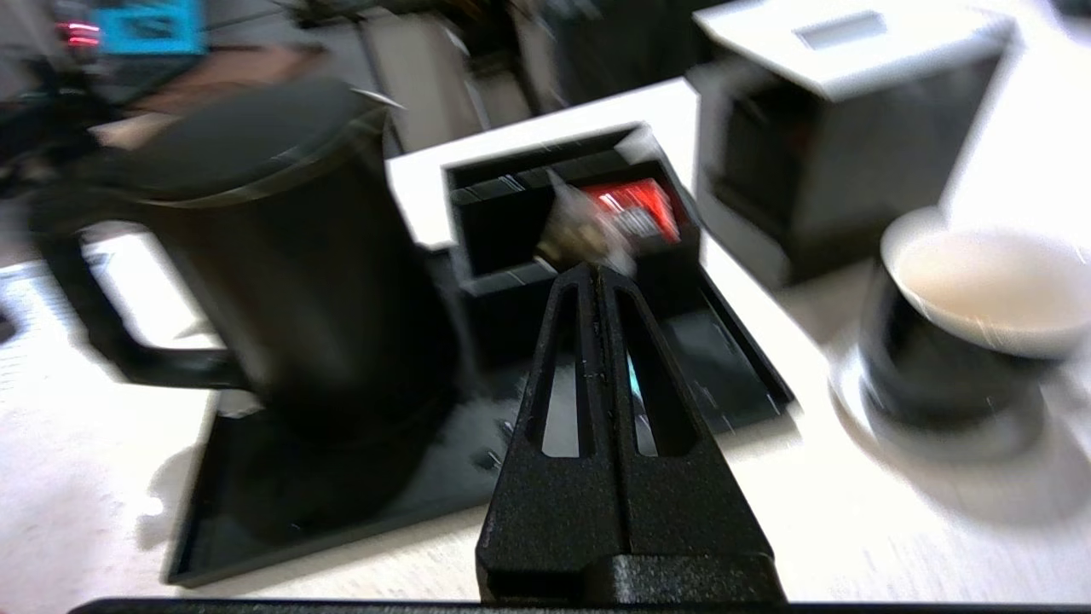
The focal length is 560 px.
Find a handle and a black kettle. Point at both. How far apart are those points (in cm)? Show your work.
Handle: at (70, 205), depth ≈ 25.2 cm
Black kettle: at (251, 186), depth ≈ 23.2 cm
Gap across the image ≈ 9.5 cm
Depth gap = 25.2 - 23.2 = 2.0 cm
Total distance = √(gap across the image² + depth gap²) = √(9.5² + 2.0²) = 9.7 cm
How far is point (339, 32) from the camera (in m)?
1.374
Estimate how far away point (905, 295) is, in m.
0.258
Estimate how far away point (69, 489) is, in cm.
34.0
